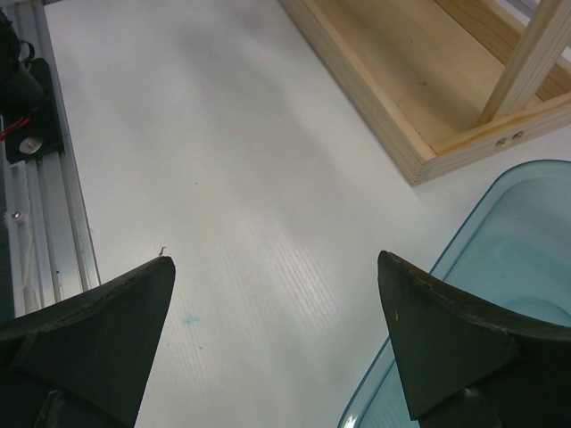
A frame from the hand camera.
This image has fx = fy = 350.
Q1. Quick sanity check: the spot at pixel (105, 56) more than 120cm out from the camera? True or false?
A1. false

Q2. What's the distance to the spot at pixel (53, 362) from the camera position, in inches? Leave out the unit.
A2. 2.9

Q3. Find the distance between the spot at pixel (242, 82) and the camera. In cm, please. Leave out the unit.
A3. 50.7

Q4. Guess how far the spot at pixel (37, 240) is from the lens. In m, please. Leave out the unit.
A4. 0.405

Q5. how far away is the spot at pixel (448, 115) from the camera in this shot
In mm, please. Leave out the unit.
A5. 453

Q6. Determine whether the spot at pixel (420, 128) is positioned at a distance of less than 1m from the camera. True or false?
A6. true

